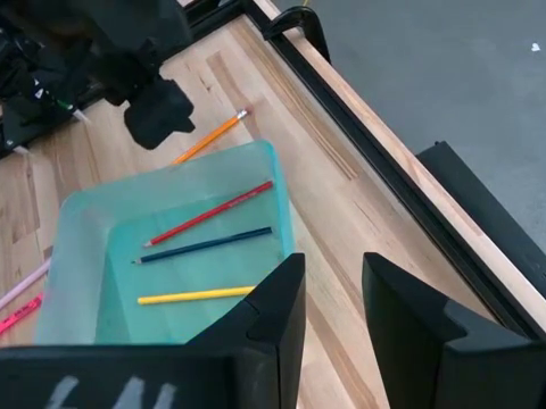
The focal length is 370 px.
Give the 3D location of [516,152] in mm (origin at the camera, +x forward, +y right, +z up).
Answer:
(1240, 868, 184)

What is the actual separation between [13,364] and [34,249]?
0.562m

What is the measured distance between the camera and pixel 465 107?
54.57 inches

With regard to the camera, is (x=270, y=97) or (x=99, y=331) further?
(x=270, y=97)

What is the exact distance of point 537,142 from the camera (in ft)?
4.044

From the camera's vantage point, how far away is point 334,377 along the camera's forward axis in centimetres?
32.5

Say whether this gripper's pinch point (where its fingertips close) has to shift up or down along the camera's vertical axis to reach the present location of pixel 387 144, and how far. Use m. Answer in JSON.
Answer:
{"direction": "up", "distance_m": 0.085}

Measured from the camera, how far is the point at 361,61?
165.4cm

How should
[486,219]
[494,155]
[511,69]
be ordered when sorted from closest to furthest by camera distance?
[486,219] → [494,155] → [511,69]

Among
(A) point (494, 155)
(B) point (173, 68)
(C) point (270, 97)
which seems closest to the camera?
(C) point (270, 97)

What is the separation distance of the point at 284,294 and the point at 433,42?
183.0cm

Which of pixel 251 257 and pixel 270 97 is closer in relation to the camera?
pixel 251 257

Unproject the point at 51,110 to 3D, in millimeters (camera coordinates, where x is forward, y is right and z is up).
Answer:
(607, -346, 148)

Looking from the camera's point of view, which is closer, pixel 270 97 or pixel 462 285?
pixel 462 285

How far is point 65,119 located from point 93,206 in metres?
0.215

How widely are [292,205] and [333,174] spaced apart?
59 millimetres

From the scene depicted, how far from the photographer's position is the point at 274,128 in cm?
48.0

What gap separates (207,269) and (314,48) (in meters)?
0.335

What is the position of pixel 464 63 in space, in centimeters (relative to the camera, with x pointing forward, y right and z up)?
(148.5, 80.6, 59.6)

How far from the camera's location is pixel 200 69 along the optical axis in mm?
581

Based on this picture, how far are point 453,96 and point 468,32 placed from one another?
1.227 feet

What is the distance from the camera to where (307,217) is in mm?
406

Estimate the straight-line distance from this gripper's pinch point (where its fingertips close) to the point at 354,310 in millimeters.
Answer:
258

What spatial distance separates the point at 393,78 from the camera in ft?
5.103

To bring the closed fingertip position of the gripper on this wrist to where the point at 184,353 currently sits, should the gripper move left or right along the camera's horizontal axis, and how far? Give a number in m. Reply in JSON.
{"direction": "left", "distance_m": 0.028}

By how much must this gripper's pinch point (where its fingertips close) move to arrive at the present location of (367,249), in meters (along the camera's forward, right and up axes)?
(0.259, 0.077, -0.027)

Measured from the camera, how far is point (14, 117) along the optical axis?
0.621 meters
